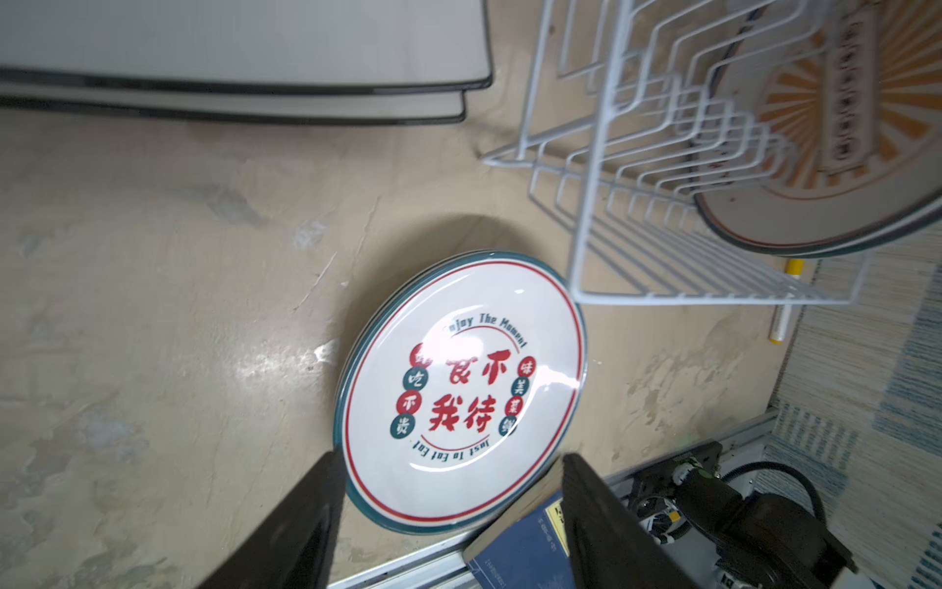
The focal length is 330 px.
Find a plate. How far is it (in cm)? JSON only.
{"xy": [459, 389], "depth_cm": 24.4}
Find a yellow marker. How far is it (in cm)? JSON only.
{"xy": [783, 334], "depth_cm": 48.9}
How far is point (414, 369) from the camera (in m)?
0.22
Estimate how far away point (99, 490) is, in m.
0.17
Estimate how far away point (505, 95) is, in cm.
21.5
